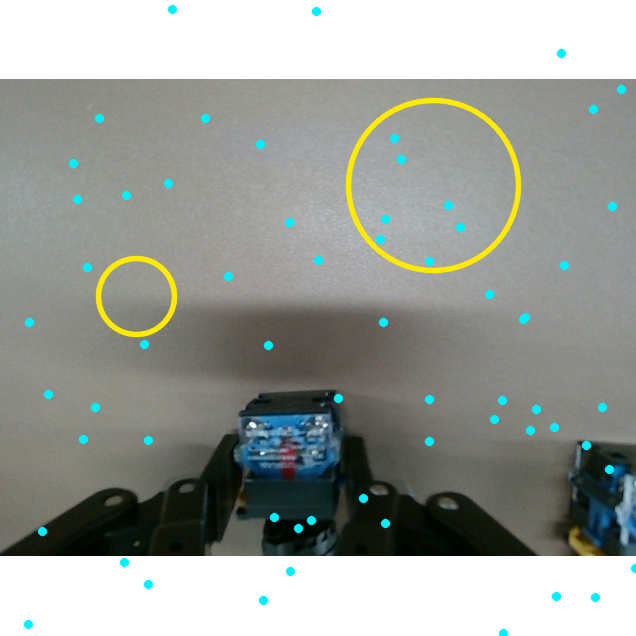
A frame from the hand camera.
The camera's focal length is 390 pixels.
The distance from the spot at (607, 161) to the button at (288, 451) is six inches.
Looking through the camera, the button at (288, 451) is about five inches away.
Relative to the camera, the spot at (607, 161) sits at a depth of six inches.
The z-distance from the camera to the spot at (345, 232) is six inches.
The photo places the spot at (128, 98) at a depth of six inches.
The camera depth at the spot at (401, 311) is six inches.
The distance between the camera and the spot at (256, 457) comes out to five inches.
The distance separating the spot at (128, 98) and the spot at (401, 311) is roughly five inches.
